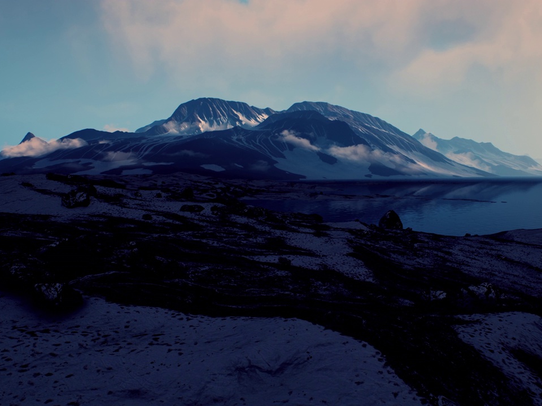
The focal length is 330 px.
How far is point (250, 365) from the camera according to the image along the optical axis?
1273 cm

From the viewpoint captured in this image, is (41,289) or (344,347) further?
(41,289)

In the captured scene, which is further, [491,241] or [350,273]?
[491,241]

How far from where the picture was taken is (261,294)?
20.4 m

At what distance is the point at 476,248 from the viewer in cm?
3791

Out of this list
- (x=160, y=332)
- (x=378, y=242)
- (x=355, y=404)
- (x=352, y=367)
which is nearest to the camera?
(x=355, y=404)

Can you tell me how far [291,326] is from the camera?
1554 centimetres

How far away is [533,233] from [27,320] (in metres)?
61.0

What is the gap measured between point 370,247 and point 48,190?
4169cm

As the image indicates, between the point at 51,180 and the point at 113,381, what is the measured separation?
4830 centimetres

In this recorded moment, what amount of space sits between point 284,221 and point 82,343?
3338 centimetres

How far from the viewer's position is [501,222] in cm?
6954

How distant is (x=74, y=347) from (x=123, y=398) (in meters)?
4.36

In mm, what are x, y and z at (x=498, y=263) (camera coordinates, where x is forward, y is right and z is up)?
(31815, 23367, -6191)

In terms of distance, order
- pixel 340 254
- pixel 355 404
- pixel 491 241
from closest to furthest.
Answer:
pixel 355 404 < pixel 340 254 < pixel 491 241

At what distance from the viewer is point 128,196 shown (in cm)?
5061

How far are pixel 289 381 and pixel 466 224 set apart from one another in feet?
228

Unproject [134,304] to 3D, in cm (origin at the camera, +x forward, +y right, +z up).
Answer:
(1842, -722, -550)

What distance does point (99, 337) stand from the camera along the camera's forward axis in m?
15.0

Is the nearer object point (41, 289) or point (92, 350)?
point (92, 350)

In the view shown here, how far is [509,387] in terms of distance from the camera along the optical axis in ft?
38.4

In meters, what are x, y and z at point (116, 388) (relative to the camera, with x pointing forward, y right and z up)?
(11.48, -5.09, -6.22)

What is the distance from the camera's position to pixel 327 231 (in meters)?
40.6
